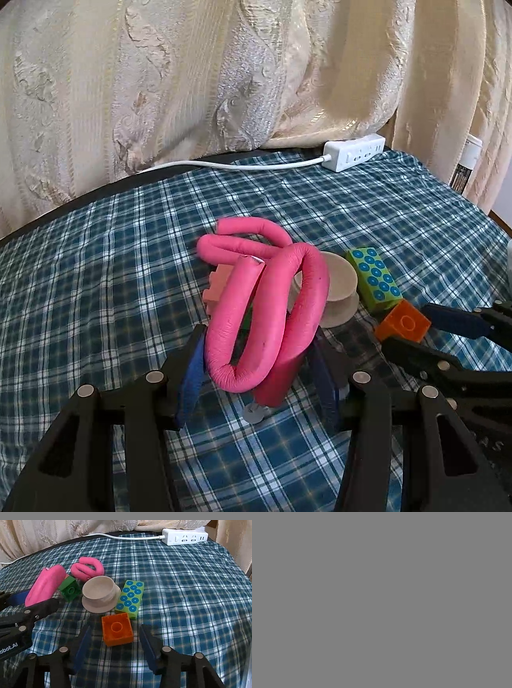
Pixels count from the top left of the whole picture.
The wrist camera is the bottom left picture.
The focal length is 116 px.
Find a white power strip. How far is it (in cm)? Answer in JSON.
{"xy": [184, 539], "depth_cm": 26.5}
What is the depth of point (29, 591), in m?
0.137
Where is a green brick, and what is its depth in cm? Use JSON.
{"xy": [69, 591], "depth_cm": 18.0}
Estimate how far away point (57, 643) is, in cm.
14.1
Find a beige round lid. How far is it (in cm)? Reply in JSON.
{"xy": [99, 594], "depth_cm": 16.3}
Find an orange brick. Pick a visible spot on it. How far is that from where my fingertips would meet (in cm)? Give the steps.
Where the fingertips would meet: at (117, 629), depth ≈ 12.9 cm
Orange brick: at (117, 632), depth ≈ 12.0 cm
Ahead = object depth - fingertip depth = 12.0 - 12.9 = -0.9 cm
Right of the fingertips ≈ 0.0 cm
Down from the fingertips ≈ 0.1 cm
Distance = √(ahead² + right² + down²) = √((-0.9)² + 0.0² + 0.1²) = 0.9 cm
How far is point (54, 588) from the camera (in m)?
0.126
